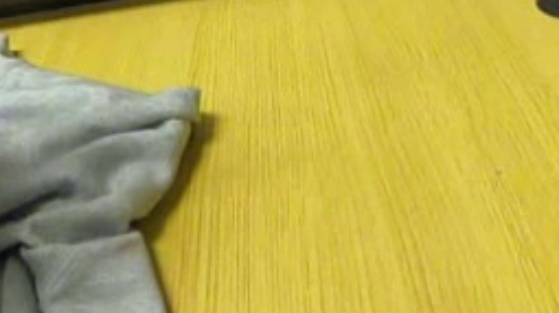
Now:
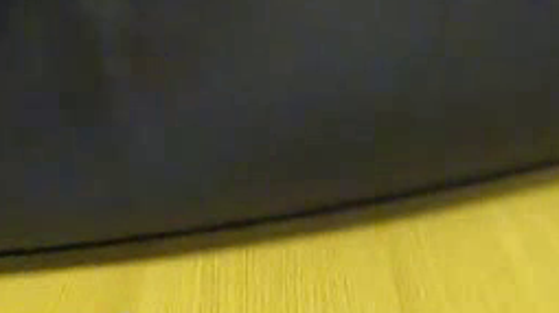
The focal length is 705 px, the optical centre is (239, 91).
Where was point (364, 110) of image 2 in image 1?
out of view
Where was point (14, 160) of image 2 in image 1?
out of view
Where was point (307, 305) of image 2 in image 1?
[128, 51]
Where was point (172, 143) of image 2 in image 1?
out of view
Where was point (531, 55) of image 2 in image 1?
out of view
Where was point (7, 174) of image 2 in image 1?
out of view
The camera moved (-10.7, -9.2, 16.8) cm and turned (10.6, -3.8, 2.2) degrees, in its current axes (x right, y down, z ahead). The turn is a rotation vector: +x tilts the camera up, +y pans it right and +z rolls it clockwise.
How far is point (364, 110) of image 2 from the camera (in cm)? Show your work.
In image 1: out of view, so can't triangulate
Depth by eye ≈ 46.5 cm
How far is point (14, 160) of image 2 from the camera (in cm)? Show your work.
In image 1: out of view, so can't triangulate
Depth by eye ≈ 48.4 cm
